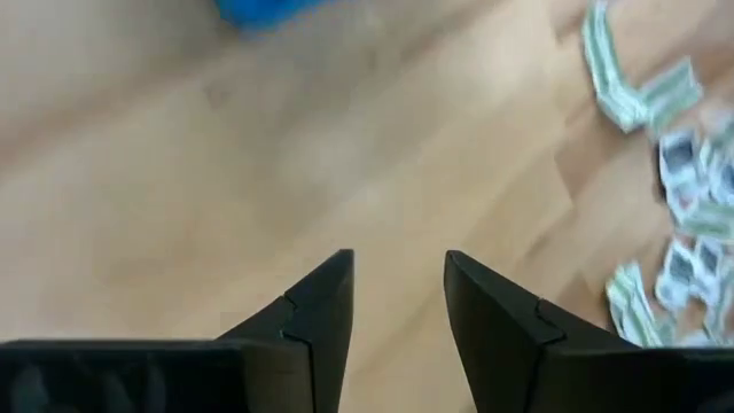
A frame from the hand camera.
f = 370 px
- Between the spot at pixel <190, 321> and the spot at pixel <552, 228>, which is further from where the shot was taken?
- The spot at pixel <552, 228> sits farther back.
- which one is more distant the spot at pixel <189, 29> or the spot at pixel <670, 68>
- It's the spot at pixel <670, 68>.
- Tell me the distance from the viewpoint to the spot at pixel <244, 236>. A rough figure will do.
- It's about 16 centimeters away.
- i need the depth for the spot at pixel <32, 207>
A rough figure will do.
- That's 13 centimeters.
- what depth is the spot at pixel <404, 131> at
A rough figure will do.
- It's roughly 19 centimeters from the lens.
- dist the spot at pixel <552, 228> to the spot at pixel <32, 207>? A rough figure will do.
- That's roughly 27 centimeters.
